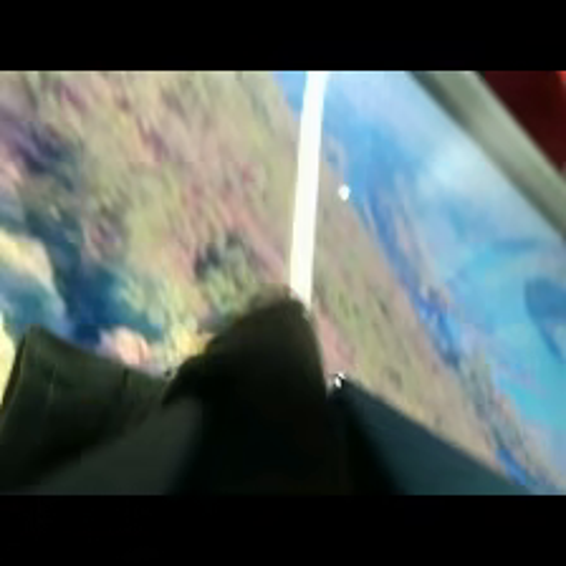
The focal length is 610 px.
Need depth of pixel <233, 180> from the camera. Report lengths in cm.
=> 40.0 centimeters
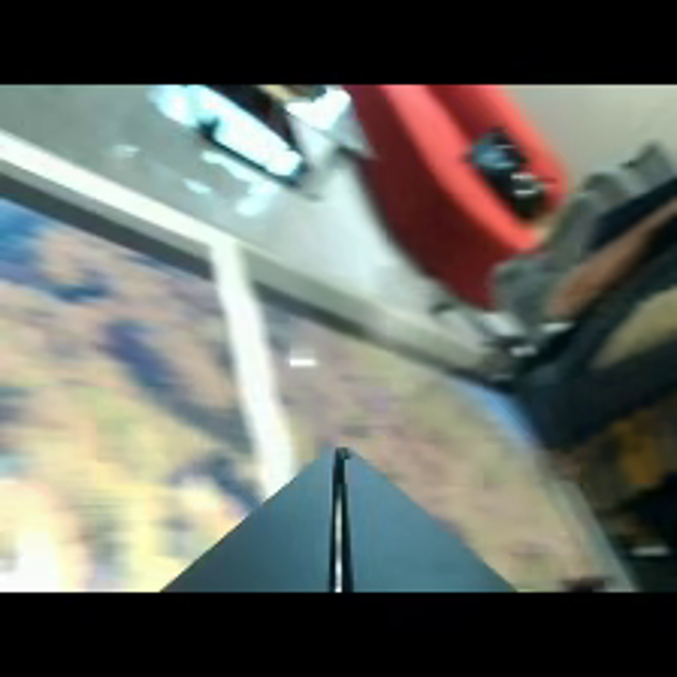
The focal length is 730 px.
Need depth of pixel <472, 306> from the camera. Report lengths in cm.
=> 417.4 centimeters
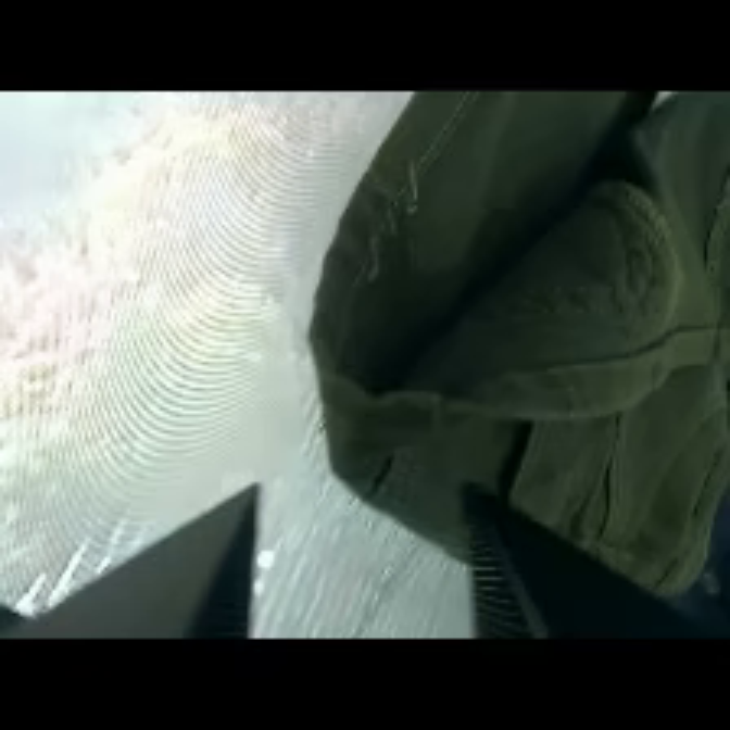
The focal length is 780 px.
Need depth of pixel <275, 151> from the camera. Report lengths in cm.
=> 17.9 centimeters
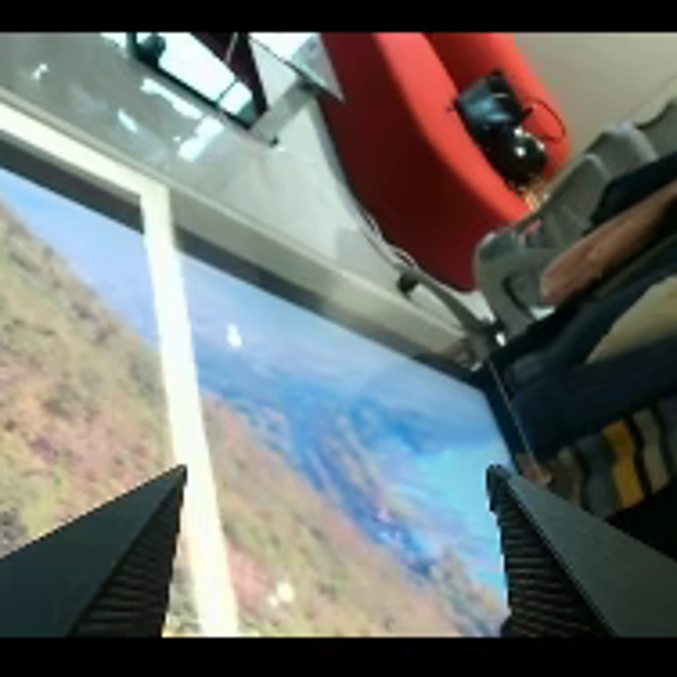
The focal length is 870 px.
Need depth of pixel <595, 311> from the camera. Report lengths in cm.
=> 148.6 centimeters
